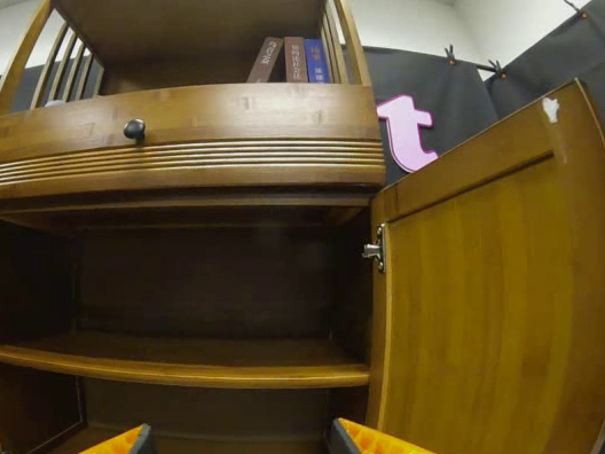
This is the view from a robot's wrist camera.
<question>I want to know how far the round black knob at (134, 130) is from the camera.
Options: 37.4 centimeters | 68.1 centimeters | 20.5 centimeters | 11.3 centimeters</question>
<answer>37.4 centimeters</answer>
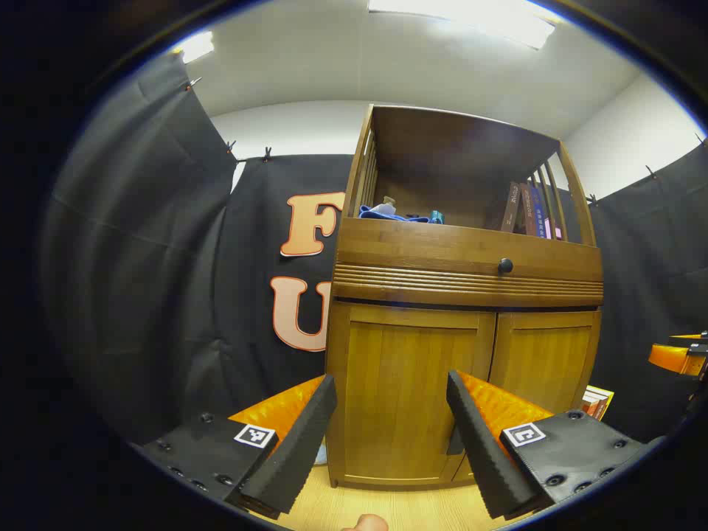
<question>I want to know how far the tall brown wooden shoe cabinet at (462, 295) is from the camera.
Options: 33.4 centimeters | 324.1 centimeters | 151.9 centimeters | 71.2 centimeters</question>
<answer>33.4 centimeters</answer>
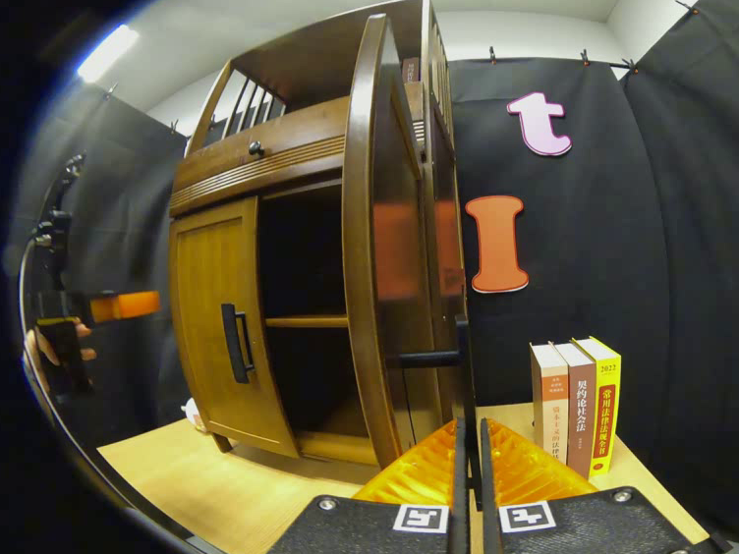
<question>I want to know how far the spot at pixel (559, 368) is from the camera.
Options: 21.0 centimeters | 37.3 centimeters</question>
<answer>37.3 centimeters</answer>
